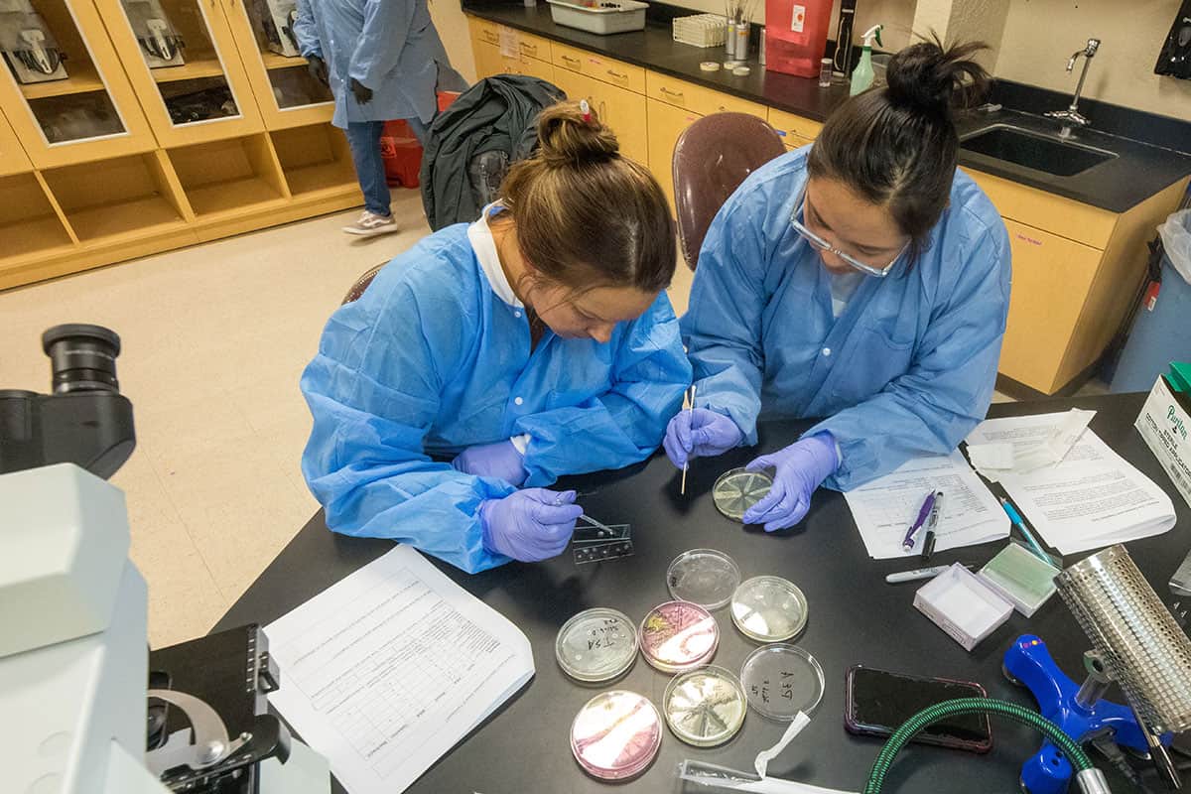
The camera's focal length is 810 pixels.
Let's figure out how wide the black phone case @ column 921, row 737 is. (in centimetres)
6.5 centimeters

I'm curious how long the smartphone @ column 906, row 702 is. (in centimetres)
14.7 centimeters

Measure the width of the woman wearing safety glasses @ column 851, row 296 from the image. (in centimetres)
44.8 centimeters

Let me know the depth of the black phone case @ column 921, row 737. (in centimetres)
79.6 centimeters

check: width of the smartphone @ column 906, row 702 < 3 centimeters?
nope

How long is the black phone case @ column 921, row 737 at its longest point? (in centimetres)
14.8 centimeters

